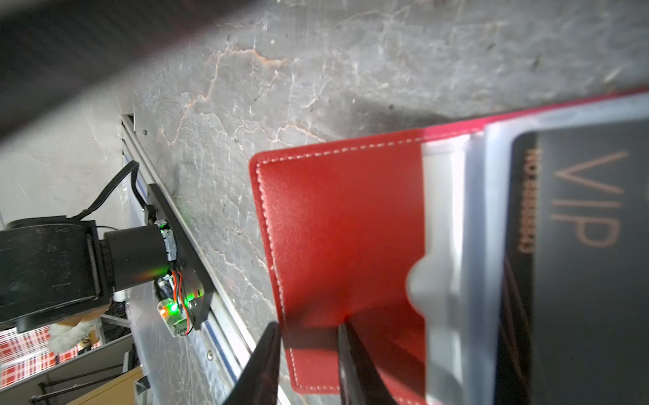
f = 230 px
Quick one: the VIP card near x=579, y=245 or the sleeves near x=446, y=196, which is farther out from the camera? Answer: sleeves
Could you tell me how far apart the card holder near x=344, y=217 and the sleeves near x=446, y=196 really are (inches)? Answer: 1.4
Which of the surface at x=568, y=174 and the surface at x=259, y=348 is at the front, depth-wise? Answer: surface at x=568, y=174
